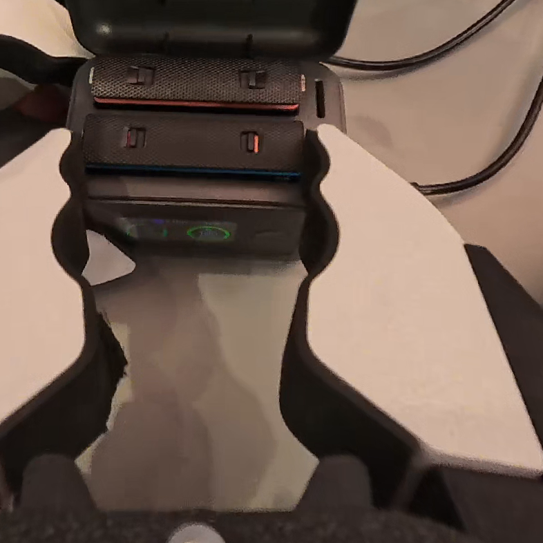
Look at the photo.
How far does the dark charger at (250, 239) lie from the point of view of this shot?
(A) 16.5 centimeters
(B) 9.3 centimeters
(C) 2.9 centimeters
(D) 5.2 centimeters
(A)
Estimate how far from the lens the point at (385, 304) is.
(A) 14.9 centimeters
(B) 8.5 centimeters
(B)
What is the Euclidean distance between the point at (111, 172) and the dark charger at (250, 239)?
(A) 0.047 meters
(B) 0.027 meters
(A)
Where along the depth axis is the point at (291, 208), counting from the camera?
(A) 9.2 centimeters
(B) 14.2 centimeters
(B)
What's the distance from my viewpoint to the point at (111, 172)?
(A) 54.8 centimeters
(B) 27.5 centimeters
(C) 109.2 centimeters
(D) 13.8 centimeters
(D)
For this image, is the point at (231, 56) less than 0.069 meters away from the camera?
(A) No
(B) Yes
(A)
